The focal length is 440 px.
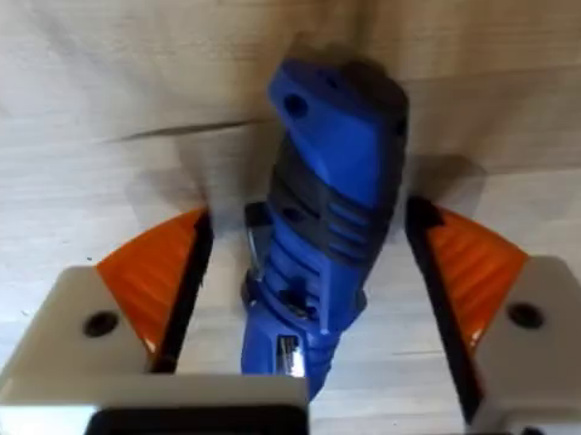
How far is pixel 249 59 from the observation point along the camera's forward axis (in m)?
0.156

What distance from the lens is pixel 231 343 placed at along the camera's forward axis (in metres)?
0.262

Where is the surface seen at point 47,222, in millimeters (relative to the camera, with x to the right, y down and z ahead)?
(-113, 2, 209)

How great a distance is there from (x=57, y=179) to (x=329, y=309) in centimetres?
13.1

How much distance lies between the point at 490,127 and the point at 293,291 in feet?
0.341

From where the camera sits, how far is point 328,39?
0.492 feet

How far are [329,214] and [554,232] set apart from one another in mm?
118

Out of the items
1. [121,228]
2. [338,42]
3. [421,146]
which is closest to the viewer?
[338,42]

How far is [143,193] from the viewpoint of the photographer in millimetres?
198

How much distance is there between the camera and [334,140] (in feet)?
0.530

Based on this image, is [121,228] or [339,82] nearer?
[339,82]

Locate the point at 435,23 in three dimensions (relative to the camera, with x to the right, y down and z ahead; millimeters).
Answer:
(48, -65, 146)

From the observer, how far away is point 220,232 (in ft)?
0.698

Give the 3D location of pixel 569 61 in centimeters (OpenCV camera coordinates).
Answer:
(9.9, -5.6, 15.4)

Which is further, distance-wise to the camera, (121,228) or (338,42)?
(121,228)

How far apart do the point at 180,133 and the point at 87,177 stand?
49 millimetres

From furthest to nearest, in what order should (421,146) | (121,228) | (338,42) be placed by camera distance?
(121,228) > (421,146) > (338,42)

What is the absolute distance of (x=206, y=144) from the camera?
17.9 cm

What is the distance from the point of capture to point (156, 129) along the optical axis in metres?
0.177

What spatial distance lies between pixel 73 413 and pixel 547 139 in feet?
0.609

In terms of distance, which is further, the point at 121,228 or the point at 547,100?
the point at 121,228

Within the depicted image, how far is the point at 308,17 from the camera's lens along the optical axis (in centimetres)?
14.6

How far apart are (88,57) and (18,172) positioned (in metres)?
0.067
